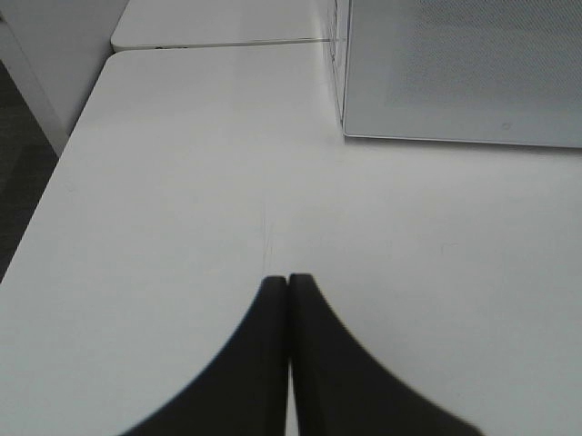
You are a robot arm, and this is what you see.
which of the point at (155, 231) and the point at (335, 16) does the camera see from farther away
Looks like the point at (335, 16).
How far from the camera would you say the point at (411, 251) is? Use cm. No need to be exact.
Estimated at 42 cm.
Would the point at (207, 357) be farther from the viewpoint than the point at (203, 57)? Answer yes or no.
No.
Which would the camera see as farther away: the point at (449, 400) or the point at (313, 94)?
The point at (313, 94), I'd say.
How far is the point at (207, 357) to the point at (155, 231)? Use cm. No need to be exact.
Approximately 15 cm.
